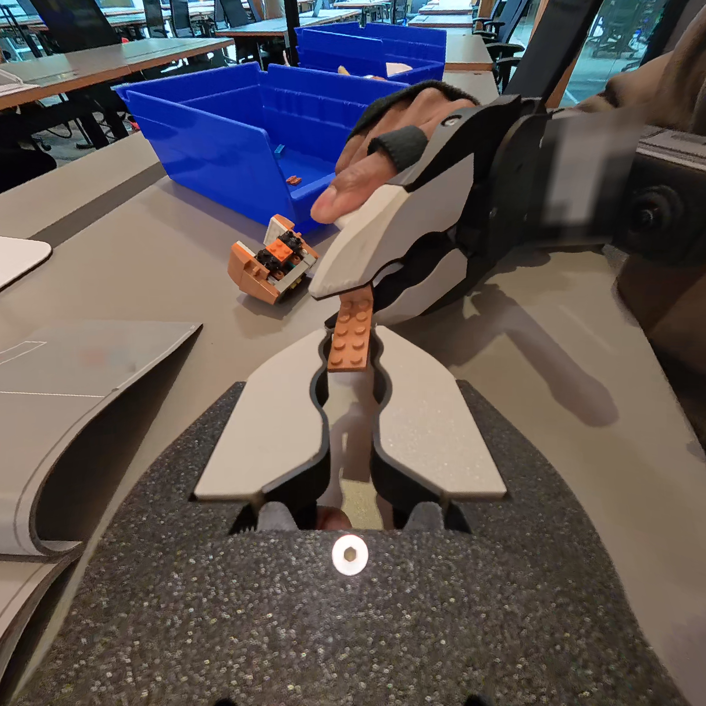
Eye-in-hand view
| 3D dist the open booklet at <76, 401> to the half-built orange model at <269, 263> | 0.145 m |
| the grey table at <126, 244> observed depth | 0.323 m |
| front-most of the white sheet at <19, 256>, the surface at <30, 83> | the white sheet at <19, 256> |
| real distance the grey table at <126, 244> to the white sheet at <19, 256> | 0.099 m |
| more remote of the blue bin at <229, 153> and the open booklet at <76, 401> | the blue bin |
